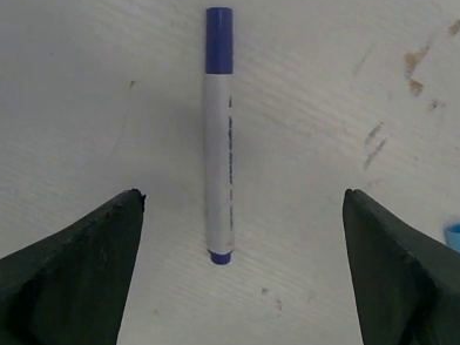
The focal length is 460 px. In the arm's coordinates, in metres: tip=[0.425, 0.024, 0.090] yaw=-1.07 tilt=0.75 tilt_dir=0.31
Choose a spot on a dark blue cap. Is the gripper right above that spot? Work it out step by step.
Dark blue cap: pixel (220, 21)
Where the gripper would land: (224, 156)
Gap right in the picture ≈ -0.002 m
Gap up in the picture ≈ 0.063 m
Picture right, in the arm's axes = (cos(yaw), sin(yaw)) = (cos(-1.07), sin(-1.07)) = (0.480, -0.877)
Picture up, in the arm's axes = (-sin(yaw), cos(yaw)) = (0.877, 0.480)
Move = gap right × picture right + gap up × picture up = -0.002 × (0.480, -0.877) + 0.063 × (0.877, 0.480) = (0.054, 0.032) m
Target = tip + move = (0.425, 0.024) + (0.054, 0.032) = (0.479, 0.056) m
Distance to move = √(0.054² + 0.032²) = 0.063 m
Lined up (within 0.02 m)? 0.063 ≥ 0.02, so no
